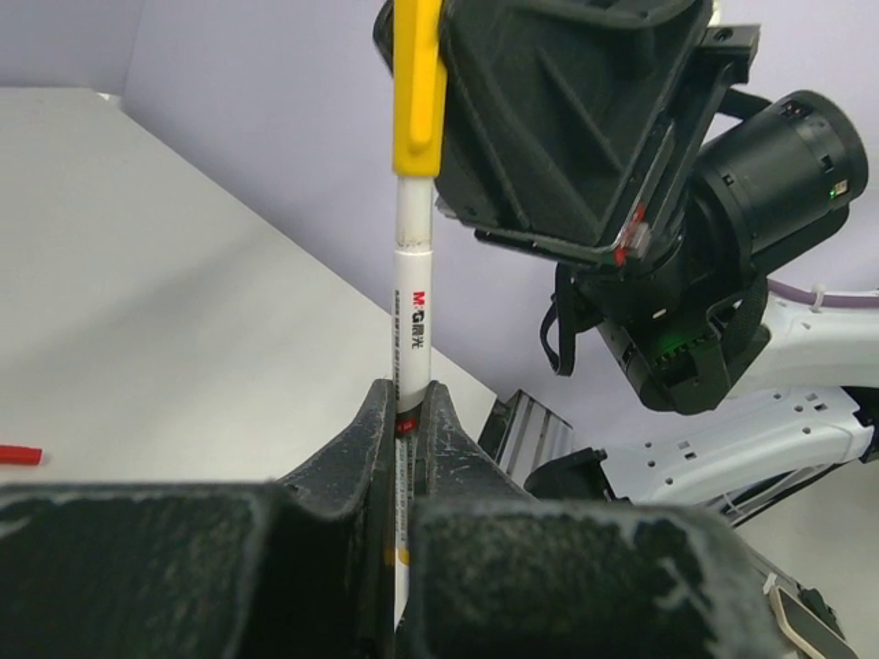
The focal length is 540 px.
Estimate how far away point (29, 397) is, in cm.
38.8
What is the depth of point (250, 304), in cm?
59.4
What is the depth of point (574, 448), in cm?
72.8
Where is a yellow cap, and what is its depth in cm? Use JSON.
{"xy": [419, 72], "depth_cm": 10.9}
